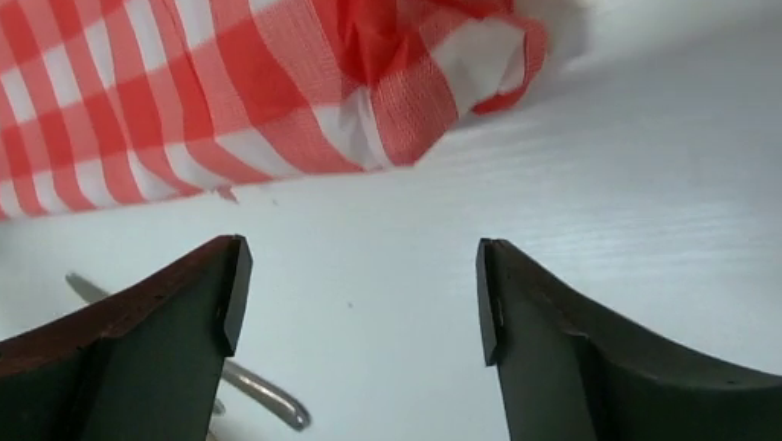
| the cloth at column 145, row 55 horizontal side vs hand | left |
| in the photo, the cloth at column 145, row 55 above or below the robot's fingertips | above |
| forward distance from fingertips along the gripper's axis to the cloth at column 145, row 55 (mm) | 135 |
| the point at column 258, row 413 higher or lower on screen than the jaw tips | lower |
